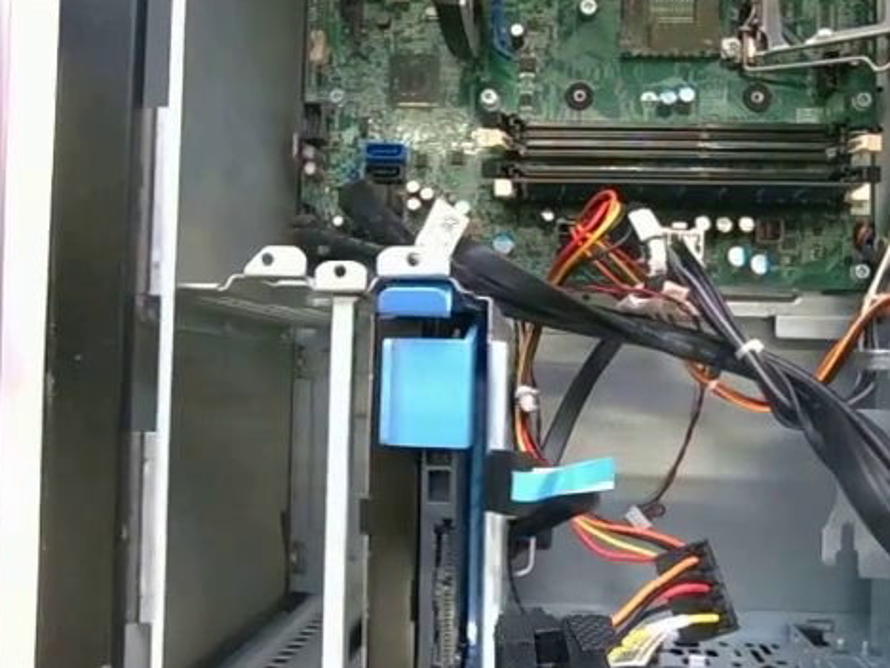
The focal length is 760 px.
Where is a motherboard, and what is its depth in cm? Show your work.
Pixel: (512, 67)
Edges: (305, 93), (877, 93)
Size in the image = 877 - 305 = 572 px
True size ≈ 24.3 cm
Depth = focal length · true size / size in the image = 760 · 24.3 / 572 = 32.3 cm
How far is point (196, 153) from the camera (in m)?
0.225
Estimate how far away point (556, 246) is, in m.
0.318
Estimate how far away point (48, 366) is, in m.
0.169
